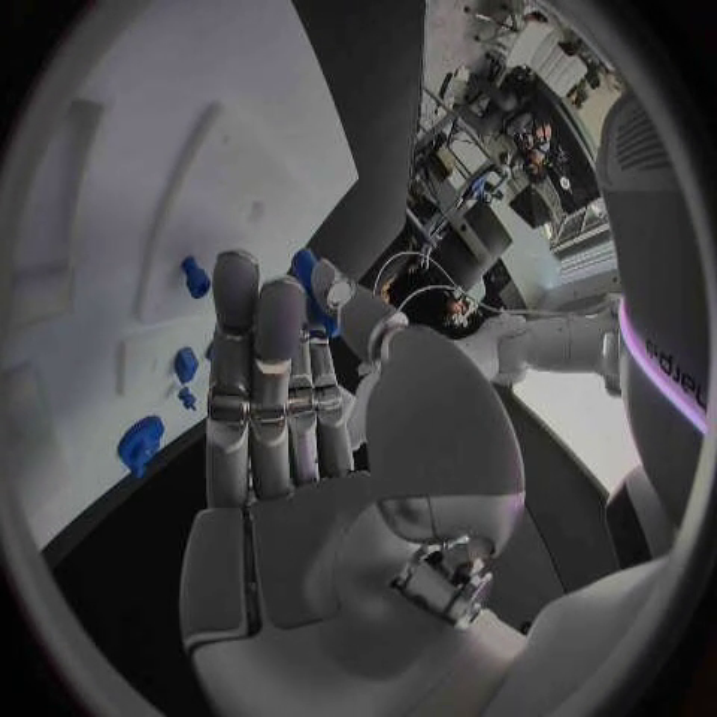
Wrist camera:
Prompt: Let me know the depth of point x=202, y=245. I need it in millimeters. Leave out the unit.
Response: 95

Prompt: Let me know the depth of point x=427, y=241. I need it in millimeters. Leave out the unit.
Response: 1014

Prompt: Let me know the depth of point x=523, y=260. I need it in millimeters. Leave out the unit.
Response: 2136

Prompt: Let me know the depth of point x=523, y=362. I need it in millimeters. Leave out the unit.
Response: 323

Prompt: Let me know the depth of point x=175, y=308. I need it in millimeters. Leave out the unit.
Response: 107

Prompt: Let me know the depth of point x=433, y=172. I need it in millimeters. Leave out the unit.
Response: 1043

